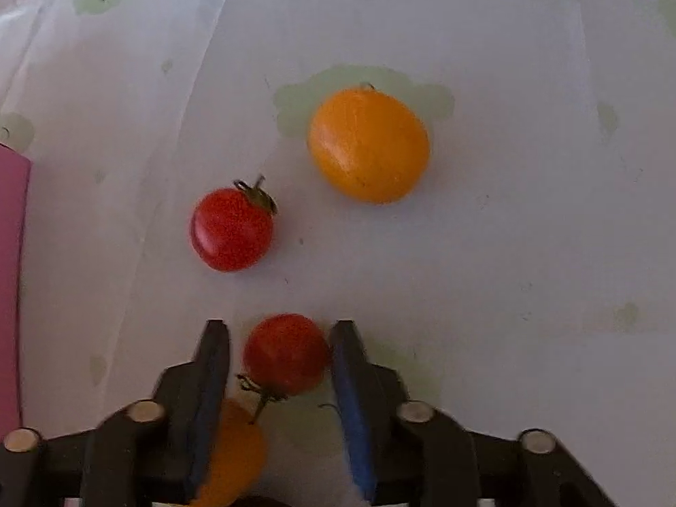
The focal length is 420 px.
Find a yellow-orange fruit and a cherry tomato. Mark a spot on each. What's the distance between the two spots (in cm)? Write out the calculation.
Yellow-orange fruit: pixel (368, 145), depth ≈ 11.7 cm
Cherry tomato: pixel (288, 352), depth ≈ 11.3 cm
Gap in the image plane ≈ 6.3 cm
Depth gap = 11.7 - 11.3 = 0.4 cm
Straight-line distance = √(gap in the image plane² + depth gap²) = √(6.3² + 0.4²) = 6.3 cm
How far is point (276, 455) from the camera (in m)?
0.125
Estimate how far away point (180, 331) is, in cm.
14.7
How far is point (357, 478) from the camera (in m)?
0.069
